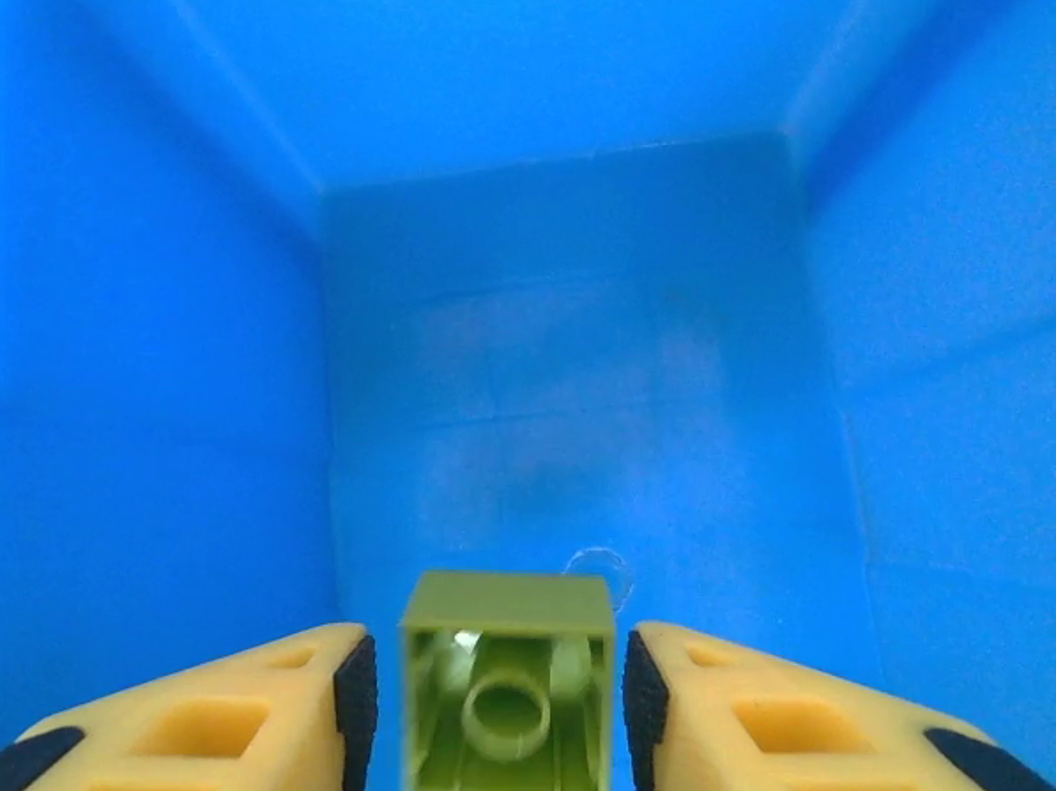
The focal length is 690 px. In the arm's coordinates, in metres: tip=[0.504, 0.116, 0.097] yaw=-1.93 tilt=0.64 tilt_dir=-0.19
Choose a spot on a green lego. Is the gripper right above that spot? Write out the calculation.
Green lego: at (508, 652)
Where the gripper would land: (503, 649)
Gap right in the image ≈ 0.000 m
Gap up in the image ≈ -0.001 m
Image right, in the arm's axes = (cos(yaw), sin(yaw)) = (cos(-1.93), sin(-1.93)) = (-0.352, -0.936)
Image up, in the arm's axes = (-sin(yaw), cos(yaw)) = (0.936, -0.352)
Move = gap right * image right + gap up * image up = 0.000 * (-0.352, -0.936) + (-0.001) * (0.936, -0.352) = (-0.001, 0.000) m
Goal = tip + move = (0.504, 0.116) + (-0.001, 0.000) = (0.503, 0.116) m
Length of the move = sqrt((-0.001)^2 + 0.000^2) = 0.001 m
Lined up (within 0.02 m)? 0.001 < 0.02, so yes
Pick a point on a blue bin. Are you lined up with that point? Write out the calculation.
Blue bin: at (338, 285)
Where the gripper would land: (503, 649)
Gap right in the image ≈ -0.052 m
Gap up in the image ≈ 0.078 m
Image right, in the arm's axes = (cos(yaw), sin(yaw)) = (cos(-1.93), sin(-1.93)) = (-0.352, -0.936)
Image up, in the arm's axes = (-sin(yaw), cos(yaw)) = (0.936, -0.352)
Move = gap right * image right + gap up * image up = -0.052 * (-0.352, -0.936) + 0.078 * (0.936, -0.352) = (0.091, 0.021) m
Goal = tip + move = (0.504, 0.116) + (0.091, 0.021) = (0.595, 0.137) m
Length of the move = sqrt(0.091^2 + 0.021^2) = 0.093 m
Lined up (within 0.02 m)? 0.093 >= 0.02, so no
